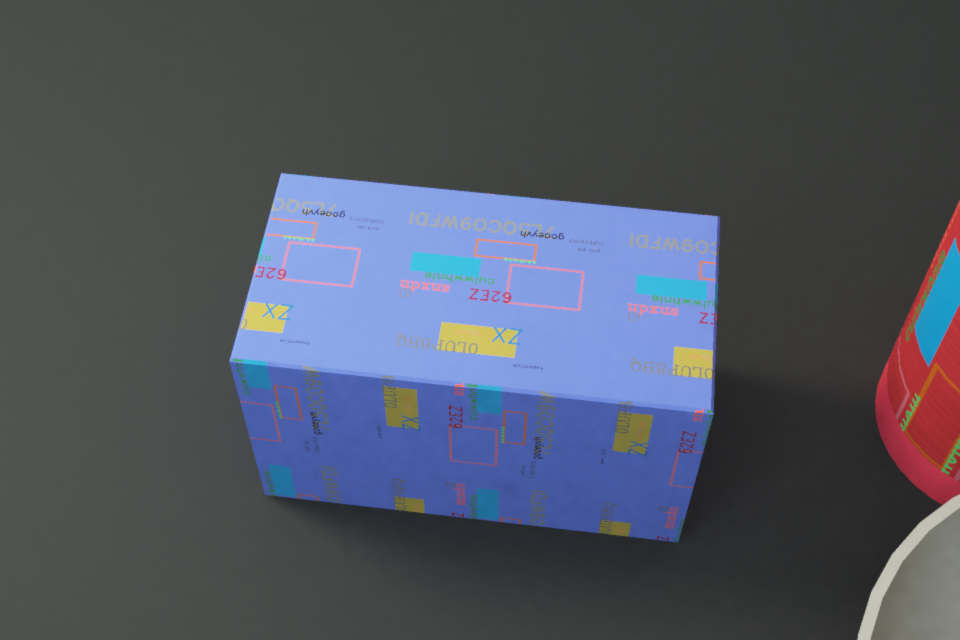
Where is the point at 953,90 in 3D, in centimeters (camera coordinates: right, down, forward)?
(17.2, -8.3, 49.9)

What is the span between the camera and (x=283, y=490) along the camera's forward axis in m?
0.400

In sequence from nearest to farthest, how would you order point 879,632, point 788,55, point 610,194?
point 879,632 → point 610,194 → point 788,55

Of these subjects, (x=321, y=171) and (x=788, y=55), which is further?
(x=788, y=55)

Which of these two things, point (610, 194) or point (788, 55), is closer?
point (610, 194)

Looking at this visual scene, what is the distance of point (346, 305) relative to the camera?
35.4 cm

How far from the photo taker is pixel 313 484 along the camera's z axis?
394 millimetres

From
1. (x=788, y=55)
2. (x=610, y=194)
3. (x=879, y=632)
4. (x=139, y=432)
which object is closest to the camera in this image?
(x=879, y=632)

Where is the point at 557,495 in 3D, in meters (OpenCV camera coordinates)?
(0.021, 0.049, 0.381)

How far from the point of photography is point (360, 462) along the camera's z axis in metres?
0.380

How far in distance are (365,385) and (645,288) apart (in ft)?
0.252

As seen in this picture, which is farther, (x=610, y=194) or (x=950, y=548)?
(x=610, y=194)

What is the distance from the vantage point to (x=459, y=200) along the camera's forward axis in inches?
14.73

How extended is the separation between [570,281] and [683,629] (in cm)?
10.4

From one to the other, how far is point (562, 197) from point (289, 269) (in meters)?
0.137

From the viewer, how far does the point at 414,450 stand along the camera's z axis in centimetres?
37.0

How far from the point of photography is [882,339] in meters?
0.437

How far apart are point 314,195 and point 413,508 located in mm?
95

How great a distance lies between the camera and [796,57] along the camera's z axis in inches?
20.02

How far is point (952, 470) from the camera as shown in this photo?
15.32 inches

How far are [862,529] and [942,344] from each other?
65 millimetres

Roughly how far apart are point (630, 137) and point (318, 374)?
186 mm

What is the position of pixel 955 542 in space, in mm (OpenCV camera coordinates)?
(126, 59, 364)
